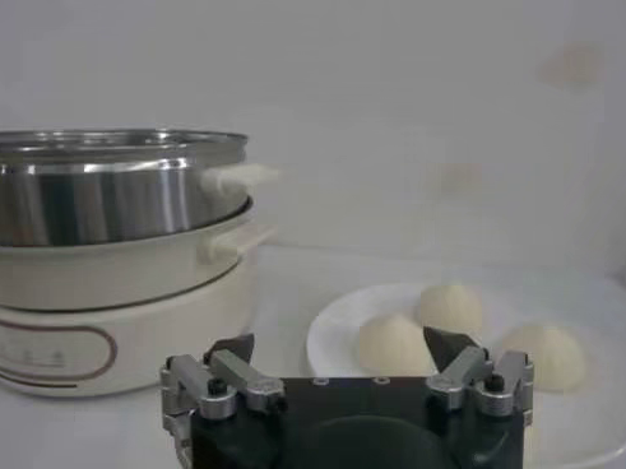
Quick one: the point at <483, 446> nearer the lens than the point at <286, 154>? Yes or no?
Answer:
Yes.
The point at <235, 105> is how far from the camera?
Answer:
75.9 cm.
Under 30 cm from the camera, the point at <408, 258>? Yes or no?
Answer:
No.
